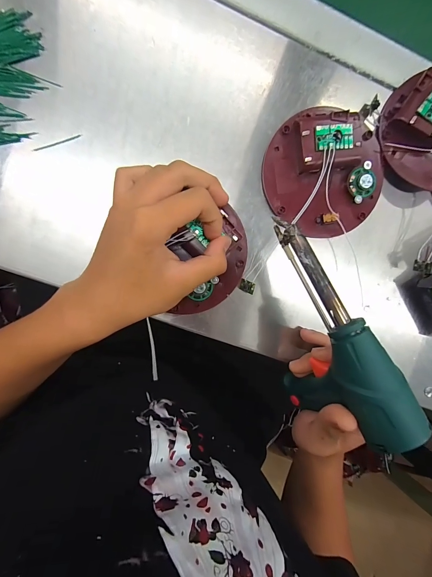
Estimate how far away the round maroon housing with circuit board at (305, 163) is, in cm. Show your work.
Opposite edges: (322, 106), (322, 239)
Physical span ≈ 12.7 cm
Span in pixels = 239 − 106 = 133 px
Focal length ≈ 270 px
Distance = focal length × physical span ÷ span in pixels = 270 × 12.7 ÷ 133 = 25.8 cm
